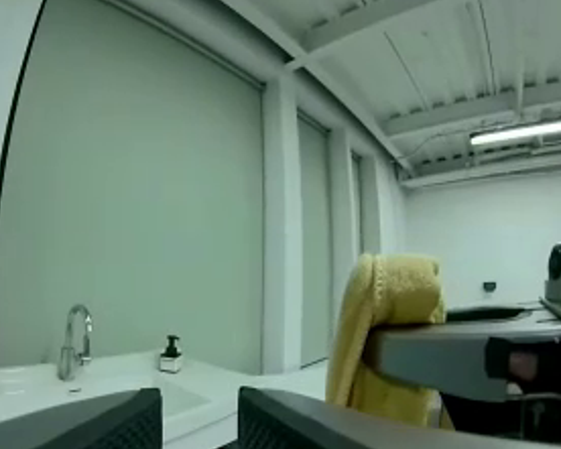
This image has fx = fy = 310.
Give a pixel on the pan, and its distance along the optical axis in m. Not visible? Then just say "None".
None

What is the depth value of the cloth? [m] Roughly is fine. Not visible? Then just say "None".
Looking through the camera, the cloth is about 0.2 metres away.

